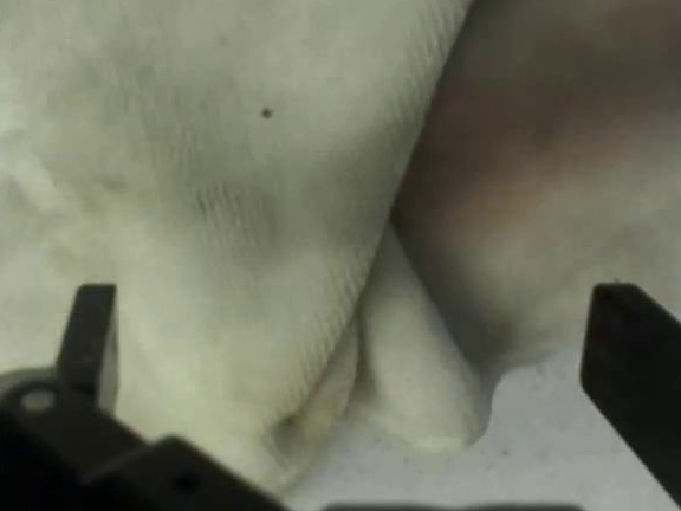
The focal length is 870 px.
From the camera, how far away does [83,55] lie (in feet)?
0.649

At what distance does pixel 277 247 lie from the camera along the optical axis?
21.0cm

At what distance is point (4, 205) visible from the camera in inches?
9.20

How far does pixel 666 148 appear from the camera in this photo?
222 millimetres

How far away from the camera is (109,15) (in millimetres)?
193

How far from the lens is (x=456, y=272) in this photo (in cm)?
24.4

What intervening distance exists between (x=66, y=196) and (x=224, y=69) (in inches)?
2.42

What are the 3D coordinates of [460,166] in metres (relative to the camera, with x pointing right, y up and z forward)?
(0.029, 0.022, 0.222)

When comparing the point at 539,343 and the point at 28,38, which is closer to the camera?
the point at 28,38

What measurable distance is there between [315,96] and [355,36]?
0.052 ft

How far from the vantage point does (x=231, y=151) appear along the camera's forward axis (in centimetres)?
20.2

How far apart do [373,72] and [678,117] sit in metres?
0.074

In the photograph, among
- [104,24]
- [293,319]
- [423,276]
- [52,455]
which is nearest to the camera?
[52,455]

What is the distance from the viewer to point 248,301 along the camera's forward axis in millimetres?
215

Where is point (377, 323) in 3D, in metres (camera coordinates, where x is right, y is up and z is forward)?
(0.009, -0.017, 0.228)

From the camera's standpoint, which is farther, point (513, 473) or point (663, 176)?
point (513, 473)

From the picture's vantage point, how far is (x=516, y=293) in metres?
0.250

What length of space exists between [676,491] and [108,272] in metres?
0.159

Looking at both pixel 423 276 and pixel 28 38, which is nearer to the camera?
pixel 28 38

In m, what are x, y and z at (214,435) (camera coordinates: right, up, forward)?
(-0.035, -0.049, 0.239)

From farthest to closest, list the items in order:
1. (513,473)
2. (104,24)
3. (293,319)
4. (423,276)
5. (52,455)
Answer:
(513,473) > (423,276) > (293,319) > (104,24) > (52,455)

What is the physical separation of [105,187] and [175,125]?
0.025 m

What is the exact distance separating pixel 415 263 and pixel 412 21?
0.245 feet
